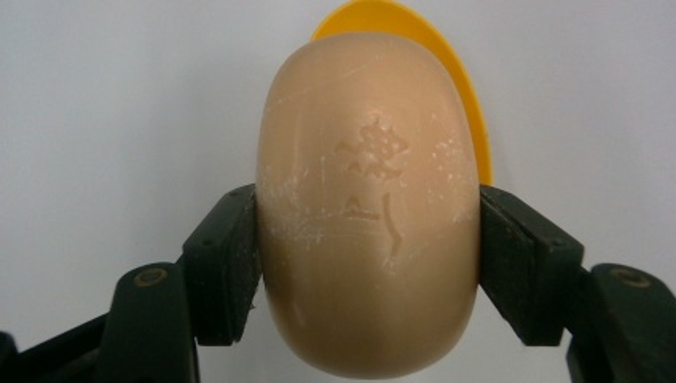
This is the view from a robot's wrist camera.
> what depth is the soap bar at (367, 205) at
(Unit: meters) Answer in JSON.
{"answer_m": 0.067}
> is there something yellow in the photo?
yes, there is
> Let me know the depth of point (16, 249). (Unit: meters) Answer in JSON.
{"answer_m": 0.184}
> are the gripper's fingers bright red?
no, they're black.
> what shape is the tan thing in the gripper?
it's a rounded oblong, kind of like an oval.
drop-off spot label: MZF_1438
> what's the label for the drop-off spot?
the drop-off spot's label is MZF_1438.
